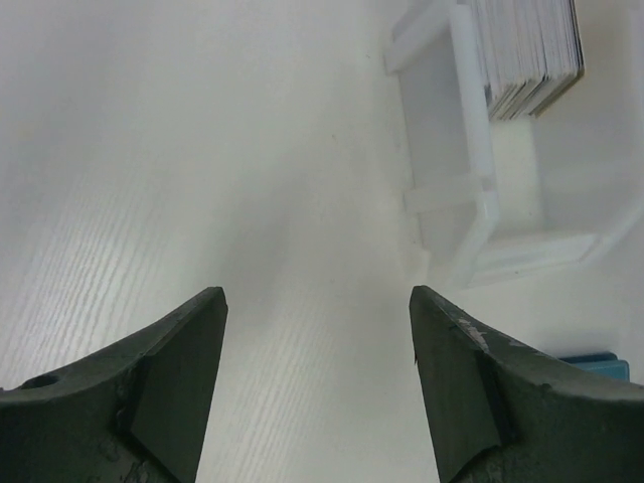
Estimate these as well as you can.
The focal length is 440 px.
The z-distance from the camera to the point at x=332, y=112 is 0.266 m.
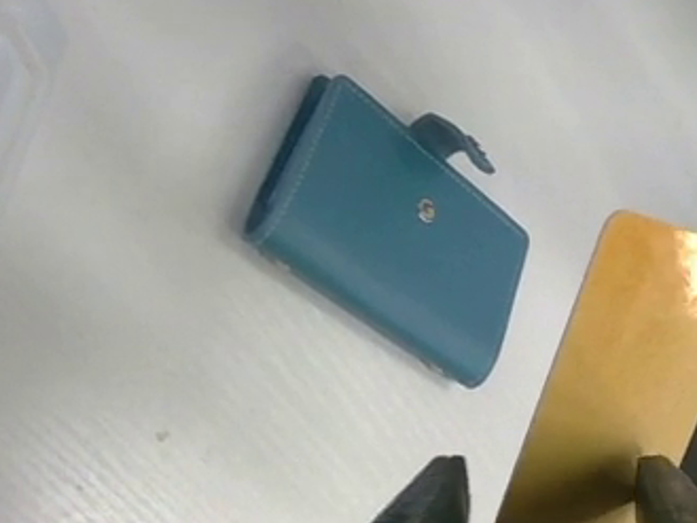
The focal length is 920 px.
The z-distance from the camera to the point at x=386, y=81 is 0.373 m.
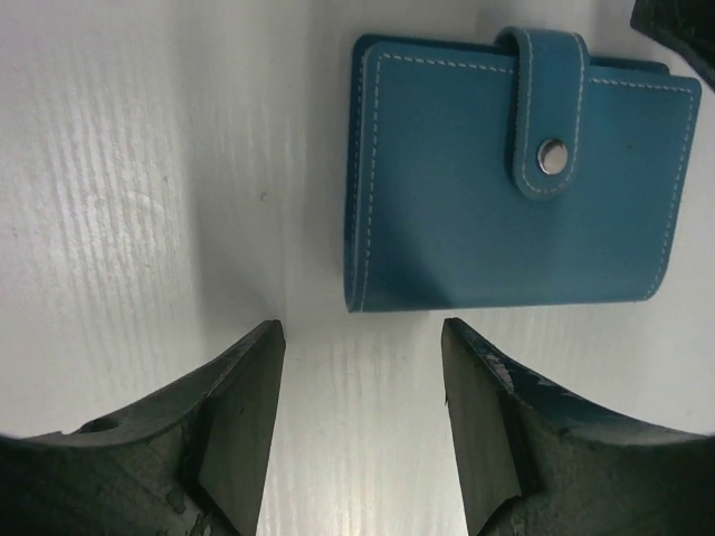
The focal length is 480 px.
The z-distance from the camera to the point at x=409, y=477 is 0.181 m.
